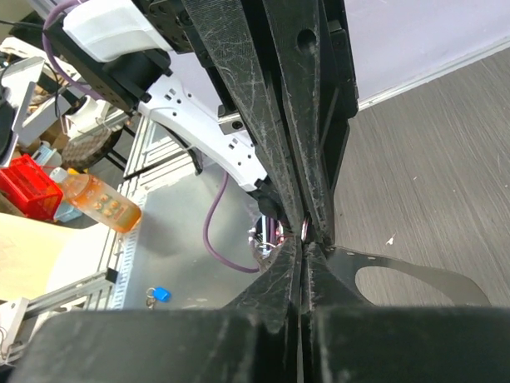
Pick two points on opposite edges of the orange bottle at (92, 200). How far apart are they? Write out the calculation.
Real size ≈ 7.8 cm
Edges: (84, 213), (104, 183)
Apparent size = √((104 − 84)² + (213 − 183)²) = 36 px
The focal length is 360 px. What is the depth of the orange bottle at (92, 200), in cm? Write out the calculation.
Distance = focal length × real size ÷ apparent size = 360 × 7.8 ÷ 36 = 78.0 cm
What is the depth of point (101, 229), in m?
0.942
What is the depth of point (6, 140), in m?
0.498
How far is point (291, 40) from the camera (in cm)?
13.6
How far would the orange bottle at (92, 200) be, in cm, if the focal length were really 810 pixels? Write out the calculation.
Distance = focal length × real size ÷ apparent size = 810 × 7.8 ÷ 36 = 175.5 cm
